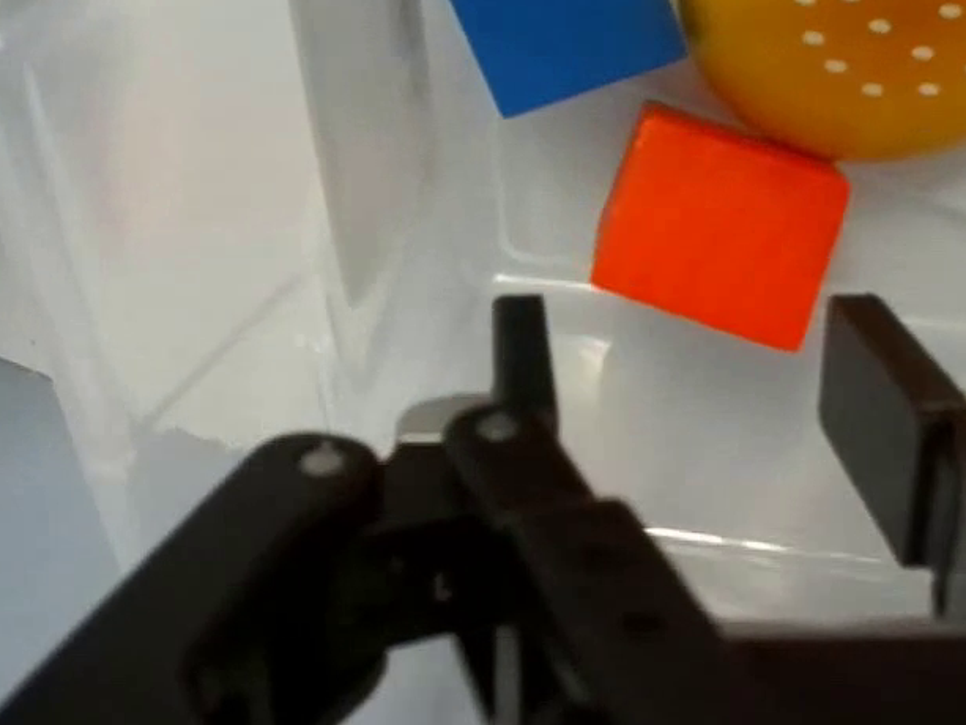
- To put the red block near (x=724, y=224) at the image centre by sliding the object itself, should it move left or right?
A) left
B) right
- A) left
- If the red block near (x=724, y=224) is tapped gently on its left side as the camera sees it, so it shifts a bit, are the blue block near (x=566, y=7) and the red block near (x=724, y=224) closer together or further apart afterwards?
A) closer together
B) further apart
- B) further apart
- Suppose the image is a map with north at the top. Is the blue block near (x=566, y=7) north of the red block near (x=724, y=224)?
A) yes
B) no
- A) yes
